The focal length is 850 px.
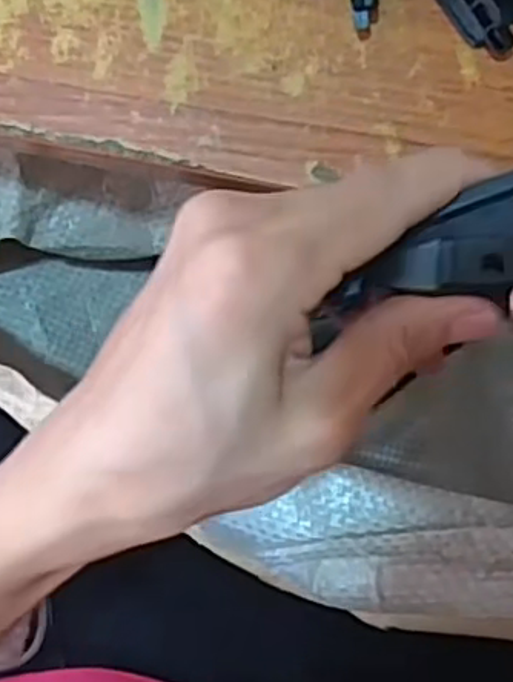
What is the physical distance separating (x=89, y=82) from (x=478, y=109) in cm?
12.9

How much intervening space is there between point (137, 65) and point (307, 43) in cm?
5.7

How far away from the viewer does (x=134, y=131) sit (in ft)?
0.933

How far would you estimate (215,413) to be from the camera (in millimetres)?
189

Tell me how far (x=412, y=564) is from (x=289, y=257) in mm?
188

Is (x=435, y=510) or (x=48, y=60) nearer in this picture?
(x=48, y=60)

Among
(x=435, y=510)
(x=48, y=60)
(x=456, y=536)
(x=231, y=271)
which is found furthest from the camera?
(x=435, y=510)

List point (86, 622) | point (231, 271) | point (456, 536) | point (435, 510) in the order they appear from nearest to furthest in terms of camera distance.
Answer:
point (231, 271) → point (456, 536) → point (435, 510) → point (86, 622)

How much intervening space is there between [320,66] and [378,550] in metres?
0.182

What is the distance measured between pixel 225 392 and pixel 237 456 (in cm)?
1.6

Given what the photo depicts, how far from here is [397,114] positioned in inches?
11.24

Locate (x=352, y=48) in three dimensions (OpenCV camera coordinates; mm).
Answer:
(32, -97, 286)

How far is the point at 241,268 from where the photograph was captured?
0.181 metres

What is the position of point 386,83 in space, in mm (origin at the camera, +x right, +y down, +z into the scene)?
(43, -85, 286)

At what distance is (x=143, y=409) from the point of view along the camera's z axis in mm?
194

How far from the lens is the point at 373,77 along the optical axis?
0.939ft

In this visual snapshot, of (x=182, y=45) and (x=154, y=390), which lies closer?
(x=154, y=390)

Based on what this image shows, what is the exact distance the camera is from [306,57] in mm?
285

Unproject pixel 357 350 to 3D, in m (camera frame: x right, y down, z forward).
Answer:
(0.024, 0.002, 0.205)

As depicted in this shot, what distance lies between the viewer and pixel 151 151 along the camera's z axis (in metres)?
0.284

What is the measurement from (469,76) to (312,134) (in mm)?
55

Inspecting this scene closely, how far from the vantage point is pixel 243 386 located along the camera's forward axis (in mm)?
188
